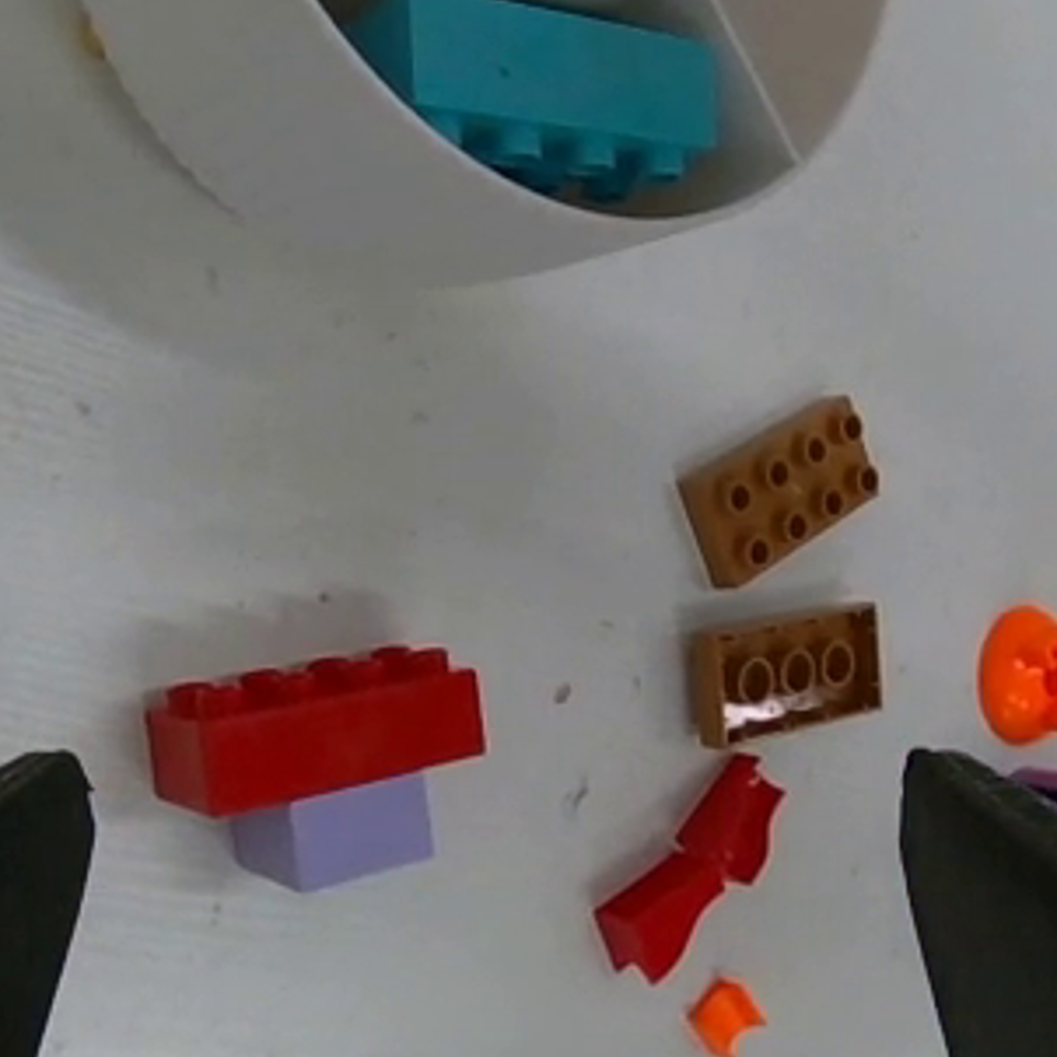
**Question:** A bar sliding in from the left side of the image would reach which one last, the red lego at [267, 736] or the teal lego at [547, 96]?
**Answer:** The teal lego.

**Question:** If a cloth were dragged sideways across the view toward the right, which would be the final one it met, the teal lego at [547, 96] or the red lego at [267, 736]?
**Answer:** The teal lego.

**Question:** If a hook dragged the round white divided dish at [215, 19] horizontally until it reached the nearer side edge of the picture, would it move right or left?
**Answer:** Left.

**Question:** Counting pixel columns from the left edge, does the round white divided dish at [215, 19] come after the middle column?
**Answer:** No.

